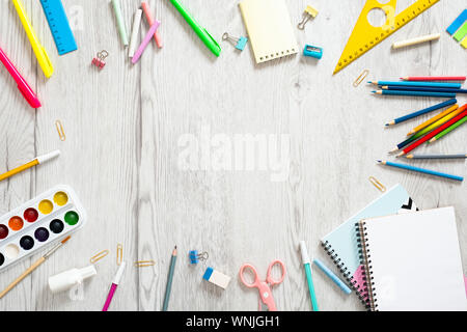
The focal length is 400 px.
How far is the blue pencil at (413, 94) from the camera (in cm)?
90.6
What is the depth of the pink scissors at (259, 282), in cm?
88.6
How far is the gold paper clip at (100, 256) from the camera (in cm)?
87.9
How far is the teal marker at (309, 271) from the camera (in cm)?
89.1
